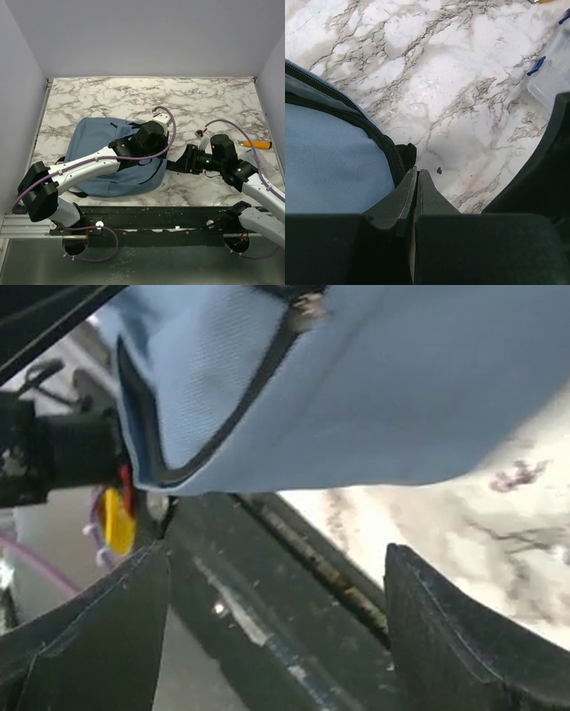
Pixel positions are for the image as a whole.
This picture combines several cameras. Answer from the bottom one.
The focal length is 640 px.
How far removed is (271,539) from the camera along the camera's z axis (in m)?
0.401

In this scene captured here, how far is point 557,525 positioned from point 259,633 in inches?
8.77

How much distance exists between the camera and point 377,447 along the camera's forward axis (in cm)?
22.6

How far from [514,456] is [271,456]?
0.110m

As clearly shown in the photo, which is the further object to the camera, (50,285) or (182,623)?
(182,623)

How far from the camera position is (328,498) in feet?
1.153

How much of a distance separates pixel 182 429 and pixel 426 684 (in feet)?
0.445

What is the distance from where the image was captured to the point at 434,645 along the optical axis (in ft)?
0.289

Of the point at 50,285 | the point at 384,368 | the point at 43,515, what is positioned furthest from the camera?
the point at 43,515

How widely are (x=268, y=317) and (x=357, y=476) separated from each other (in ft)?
0.322

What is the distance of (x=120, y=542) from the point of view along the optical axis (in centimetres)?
56.6

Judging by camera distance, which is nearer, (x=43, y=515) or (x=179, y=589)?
(x=179, y=589)

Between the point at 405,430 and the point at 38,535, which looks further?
the point at 38,535

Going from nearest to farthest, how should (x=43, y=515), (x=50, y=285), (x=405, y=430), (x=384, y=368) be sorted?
1. (x=50, y=285)
2. (x=384, y=368)
3. (x=405, y=430)
4. (x=43, y=515)

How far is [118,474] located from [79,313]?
0.427m

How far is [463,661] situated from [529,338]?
0.495 ft

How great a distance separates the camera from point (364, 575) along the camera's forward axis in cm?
33.8

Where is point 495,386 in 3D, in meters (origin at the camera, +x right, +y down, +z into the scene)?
(0.072, -0.038, 0.216)

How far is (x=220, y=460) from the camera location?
196 millimetres

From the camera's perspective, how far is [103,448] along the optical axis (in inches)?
20.26

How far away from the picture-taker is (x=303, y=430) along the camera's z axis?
0.643 ft

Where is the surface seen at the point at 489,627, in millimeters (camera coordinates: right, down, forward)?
(29, 18, 92)

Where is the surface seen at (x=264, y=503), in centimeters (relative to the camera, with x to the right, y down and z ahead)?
(-1.3, 0.3, 40.2)
